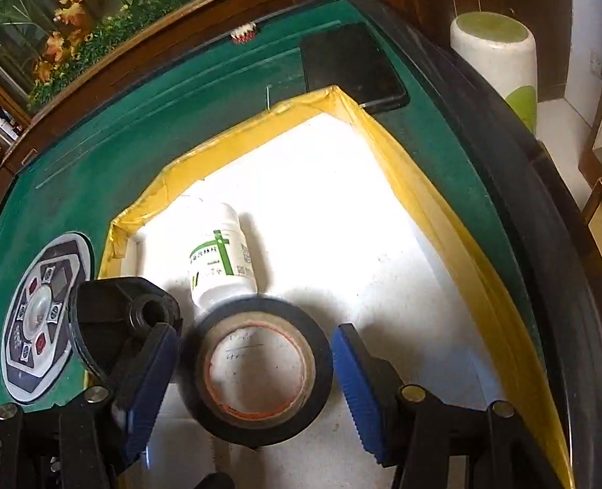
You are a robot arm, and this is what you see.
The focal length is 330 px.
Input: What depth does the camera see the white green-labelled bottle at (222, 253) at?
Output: about 15.9 centimeters
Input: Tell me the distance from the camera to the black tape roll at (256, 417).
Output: about 11.2 centimeters
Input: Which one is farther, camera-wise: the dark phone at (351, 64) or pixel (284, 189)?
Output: the dark phone at (351, 64)
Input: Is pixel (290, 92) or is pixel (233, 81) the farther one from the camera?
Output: pixel (233, 81)
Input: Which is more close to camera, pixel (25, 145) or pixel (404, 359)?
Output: pixel (404, 359)
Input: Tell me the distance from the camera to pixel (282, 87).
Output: about 28.4 centimeters
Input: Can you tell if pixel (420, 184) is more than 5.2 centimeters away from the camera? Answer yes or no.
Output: yes
